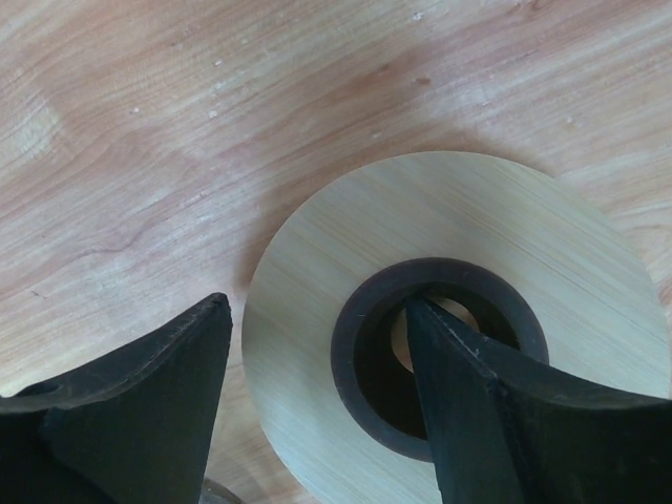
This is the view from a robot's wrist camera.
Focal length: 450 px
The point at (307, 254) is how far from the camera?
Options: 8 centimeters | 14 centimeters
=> 14 centimeters
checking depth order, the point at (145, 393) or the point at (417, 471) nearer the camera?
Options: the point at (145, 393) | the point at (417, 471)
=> the point at (145, 393)
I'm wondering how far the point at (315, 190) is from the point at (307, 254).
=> 2 centimeters
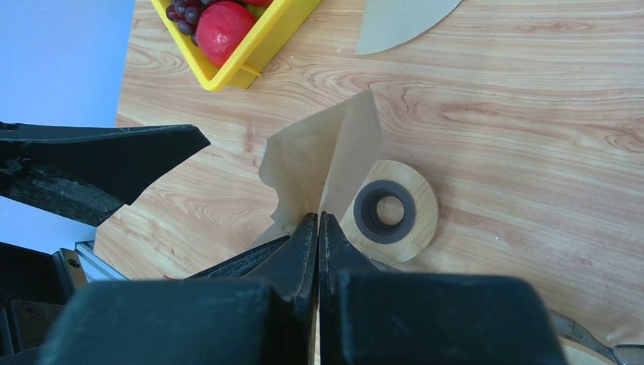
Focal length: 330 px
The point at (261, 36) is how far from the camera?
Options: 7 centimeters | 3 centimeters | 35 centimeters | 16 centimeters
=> 35 centimeters
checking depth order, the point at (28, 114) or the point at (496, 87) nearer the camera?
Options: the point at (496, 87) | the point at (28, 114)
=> the point at (496, 87)
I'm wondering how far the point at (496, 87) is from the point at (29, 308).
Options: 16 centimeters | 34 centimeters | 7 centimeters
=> 34 centimeters
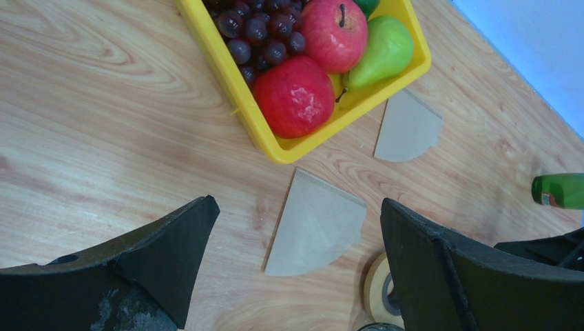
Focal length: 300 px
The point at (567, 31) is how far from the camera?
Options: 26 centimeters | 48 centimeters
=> 48 centimeters
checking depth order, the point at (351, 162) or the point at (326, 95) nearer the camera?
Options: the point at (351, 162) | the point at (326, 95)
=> the point at (326, 95)
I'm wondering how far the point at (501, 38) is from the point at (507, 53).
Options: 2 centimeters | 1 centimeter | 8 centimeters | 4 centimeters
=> 4 centimeters
